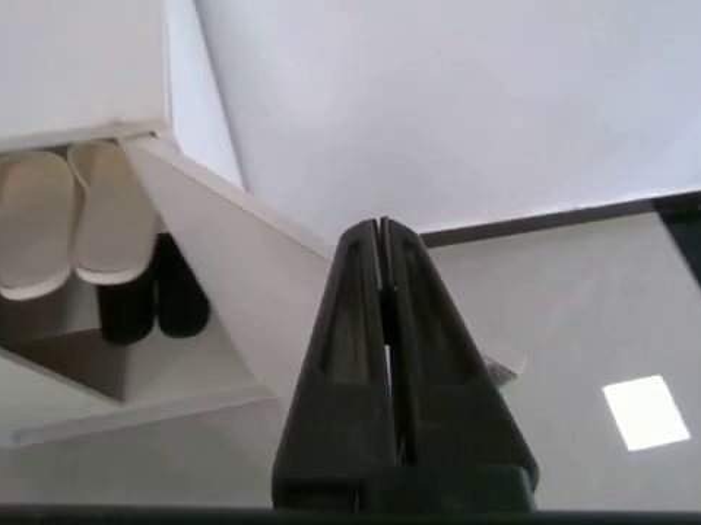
The range from the camera to point [95, 407] is 79 centimeters.
From where the picture was taken, point [146, 290] is about 70 centimeters away.
The vector from point [95, 407] to point [146, 290] has a length of 25 centimeters.
Relative to the camera, point [124, 168] sits at a depth of 52 centimeters.
